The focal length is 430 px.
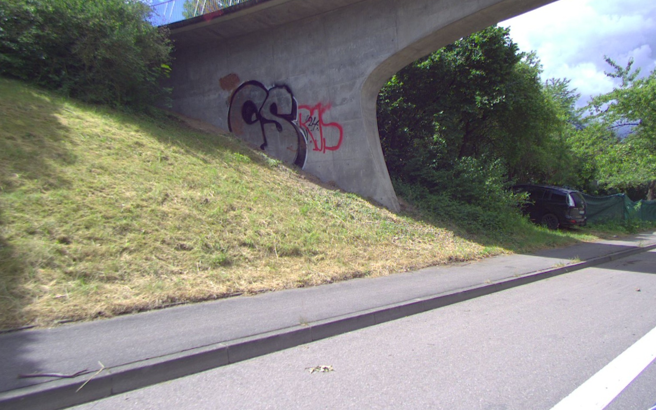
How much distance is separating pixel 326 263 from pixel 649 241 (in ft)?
40.1

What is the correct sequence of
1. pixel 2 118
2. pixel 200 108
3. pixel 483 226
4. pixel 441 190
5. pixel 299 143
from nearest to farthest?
pixel 2 118, pixel 483 226, pixel 299 143, pixel 441 190, pixel 200 108

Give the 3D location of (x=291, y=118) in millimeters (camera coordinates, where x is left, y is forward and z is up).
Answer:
(1360, 15985, 3129)

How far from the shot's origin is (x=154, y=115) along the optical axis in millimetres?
15065

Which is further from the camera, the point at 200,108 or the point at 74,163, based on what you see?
the point at 200,108

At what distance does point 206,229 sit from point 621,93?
23.1m

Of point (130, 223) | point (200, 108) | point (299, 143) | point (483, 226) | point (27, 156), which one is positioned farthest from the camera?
point (200, 108)

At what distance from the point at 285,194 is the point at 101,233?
5.98 meters

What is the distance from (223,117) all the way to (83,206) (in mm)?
11994

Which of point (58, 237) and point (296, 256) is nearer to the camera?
point (58, 237)

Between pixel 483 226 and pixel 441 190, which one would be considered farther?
pixel 441 190

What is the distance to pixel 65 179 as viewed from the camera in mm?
7029

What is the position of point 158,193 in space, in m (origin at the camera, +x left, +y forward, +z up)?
(3.17, 7.92, 0.20)

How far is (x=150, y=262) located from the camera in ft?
19.6

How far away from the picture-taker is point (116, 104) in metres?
12.8

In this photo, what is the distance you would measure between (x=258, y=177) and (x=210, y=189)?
3154mm

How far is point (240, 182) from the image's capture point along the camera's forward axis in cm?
1054

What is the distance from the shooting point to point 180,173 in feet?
30.8

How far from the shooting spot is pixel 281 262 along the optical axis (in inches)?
287

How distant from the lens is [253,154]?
14.3 m

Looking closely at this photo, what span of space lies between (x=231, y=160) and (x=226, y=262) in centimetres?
638

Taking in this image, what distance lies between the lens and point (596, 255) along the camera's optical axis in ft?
35.1

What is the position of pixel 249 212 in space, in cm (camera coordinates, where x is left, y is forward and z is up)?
(160, 876, -15)
